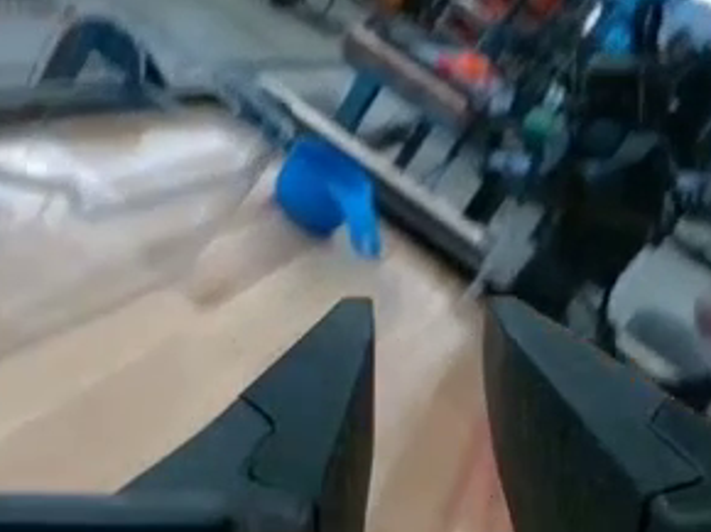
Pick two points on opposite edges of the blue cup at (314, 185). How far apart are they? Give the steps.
Physical size: about 8.8 cm
Opposite edges: (281, 169), (375, 216)
Size in pixels = sqrt((375 - 281)^2 + (216 - 169)^2) = 105 px
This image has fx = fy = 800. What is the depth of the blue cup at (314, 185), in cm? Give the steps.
Distance = focal length * physical size / size in pixels = 800 * 8.8 / 105 = 67.0 cm
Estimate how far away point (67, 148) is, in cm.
53.5
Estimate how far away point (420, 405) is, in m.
0.511
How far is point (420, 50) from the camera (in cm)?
203.7
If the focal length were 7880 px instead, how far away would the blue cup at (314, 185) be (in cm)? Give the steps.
Distance = focal length * physical size / size in pixels = 7880 * 8.8 / 105 = 660.4 cm
